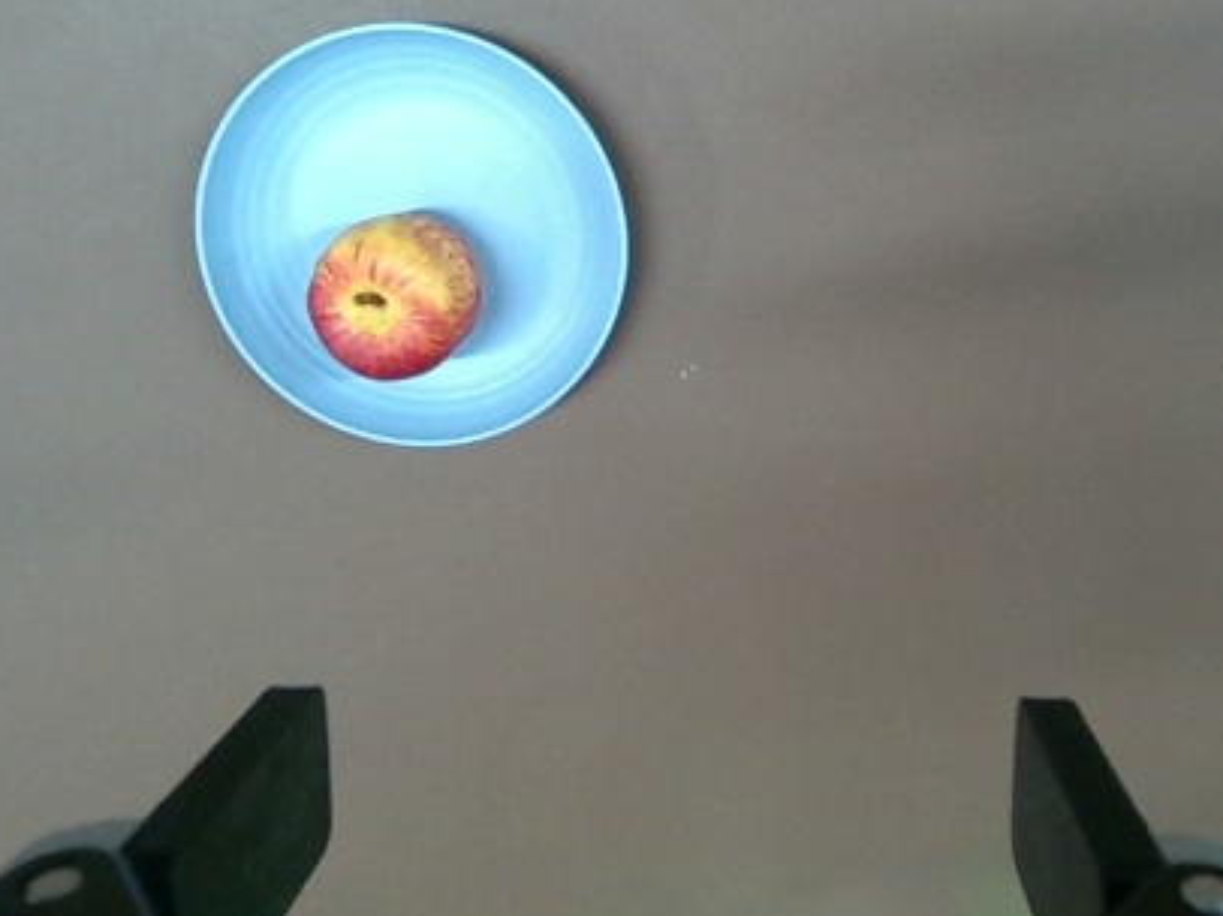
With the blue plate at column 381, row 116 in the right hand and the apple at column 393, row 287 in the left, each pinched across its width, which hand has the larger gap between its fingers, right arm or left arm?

right arm

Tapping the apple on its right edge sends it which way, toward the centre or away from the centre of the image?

away from the centre

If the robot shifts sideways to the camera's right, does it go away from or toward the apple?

away from

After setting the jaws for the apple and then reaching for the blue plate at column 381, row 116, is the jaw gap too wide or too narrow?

too narrow

